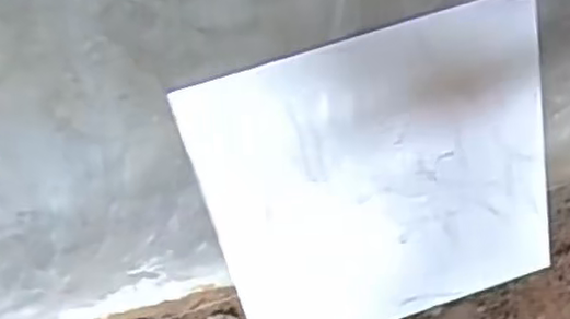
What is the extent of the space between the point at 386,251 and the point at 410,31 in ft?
1.336

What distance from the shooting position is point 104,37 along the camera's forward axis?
1013 millimetres

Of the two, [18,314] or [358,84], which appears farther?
[18,314]

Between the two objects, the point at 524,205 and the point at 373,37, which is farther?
the point at 524,205

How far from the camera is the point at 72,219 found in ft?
4.184

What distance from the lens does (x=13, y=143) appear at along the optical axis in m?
1.103

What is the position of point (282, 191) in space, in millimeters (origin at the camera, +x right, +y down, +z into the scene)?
(-3, 53, 1240)

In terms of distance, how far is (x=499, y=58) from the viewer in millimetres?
1190

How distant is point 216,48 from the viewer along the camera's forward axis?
107.1cm

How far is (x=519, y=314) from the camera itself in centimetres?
139.8

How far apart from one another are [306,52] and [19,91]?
1.317 ft

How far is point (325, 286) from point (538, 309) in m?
0.414

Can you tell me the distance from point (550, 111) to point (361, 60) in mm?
442

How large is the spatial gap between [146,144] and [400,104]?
40.3 centimetres

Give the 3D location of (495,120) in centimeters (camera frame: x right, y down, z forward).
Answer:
(34.7, -6.4, 123.7)

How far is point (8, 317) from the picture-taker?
136.7 centimetres

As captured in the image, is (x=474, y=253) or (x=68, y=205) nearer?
(x=68, y=205)

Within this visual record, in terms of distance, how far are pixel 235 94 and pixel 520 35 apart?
0.454 m

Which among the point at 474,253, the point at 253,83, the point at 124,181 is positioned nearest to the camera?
the point at 253,83

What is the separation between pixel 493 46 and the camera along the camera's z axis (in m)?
1.180

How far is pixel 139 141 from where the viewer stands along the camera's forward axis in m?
1.162

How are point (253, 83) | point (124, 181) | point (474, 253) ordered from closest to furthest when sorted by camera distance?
point (253, 83), point (124, 181), point (474, 253)

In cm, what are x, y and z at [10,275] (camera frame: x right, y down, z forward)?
(-45.9, 19.6, 129.3)
